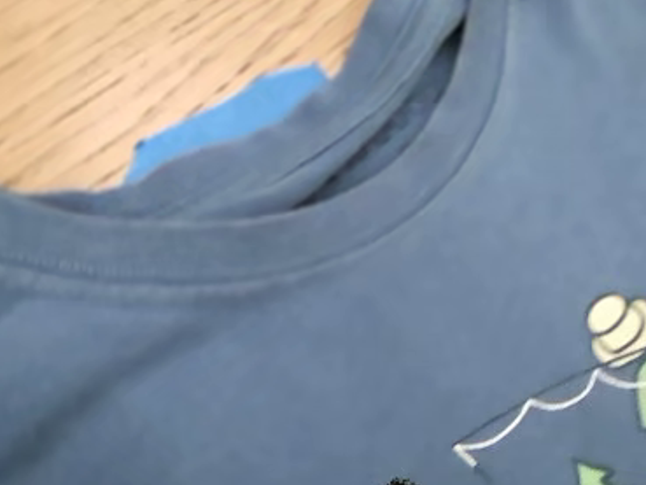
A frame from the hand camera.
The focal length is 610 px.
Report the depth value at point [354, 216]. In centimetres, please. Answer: 17.0 cm
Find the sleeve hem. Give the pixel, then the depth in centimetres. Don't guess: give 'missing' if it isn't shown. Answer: missing
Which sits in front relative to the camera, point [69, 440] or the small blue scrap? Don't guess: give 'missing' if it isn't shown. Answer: point [69, 440]
